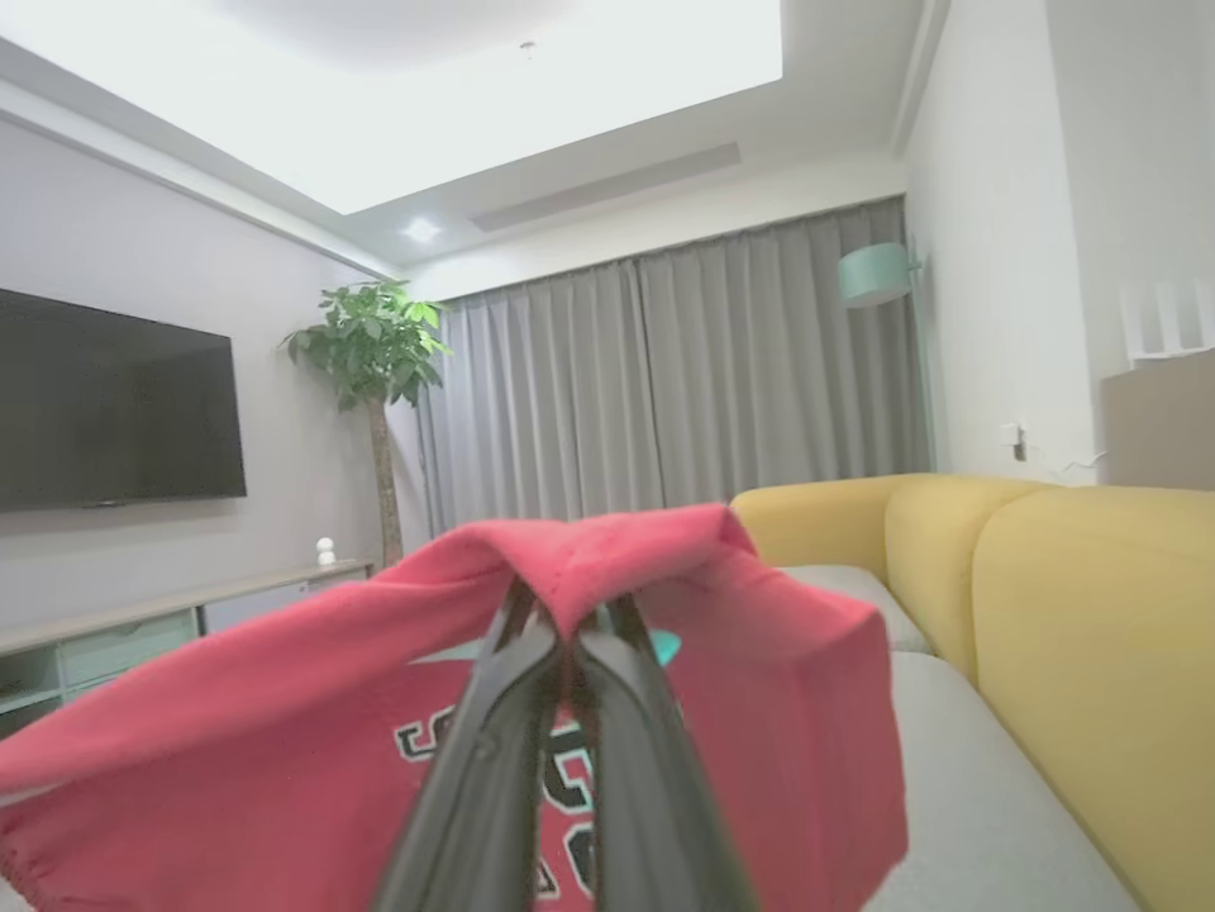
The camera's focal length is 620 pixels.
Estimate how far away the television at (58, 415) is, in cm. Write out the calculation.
Actual size ≈ 71.0 cm
Edges: (52, 300), (64, 507)
Size in the image = √((64 − 52)² + (507 − 300)²) = 207 px
Depth = focal length × actual size / size in the image = 620 × 71.0 / 207 = 212.7 cm
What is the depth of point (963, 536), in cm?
134.0
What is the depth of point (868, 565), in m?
2.435
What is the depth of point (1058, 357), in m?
1.494
